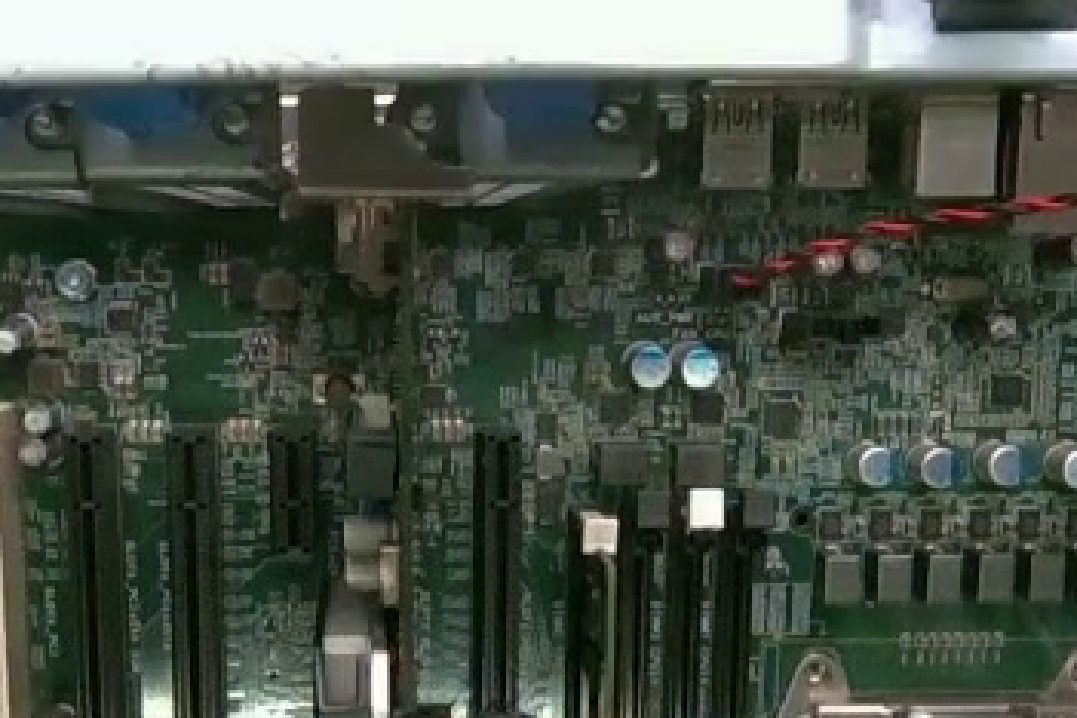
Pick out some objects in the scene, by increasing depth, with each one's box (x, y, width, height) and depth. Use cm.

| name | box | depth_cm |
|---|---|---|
| blue silver capacitor | [675, 344, 49, 49] | 23.5 |
| blue silver capacitor | [626, 341, 49, 49] | 23.7 |
| black memory slot | [267, 423, 52, 132] | 23.9 |
| black memory slot | [469, 430, 53, 282] | 24.1 |

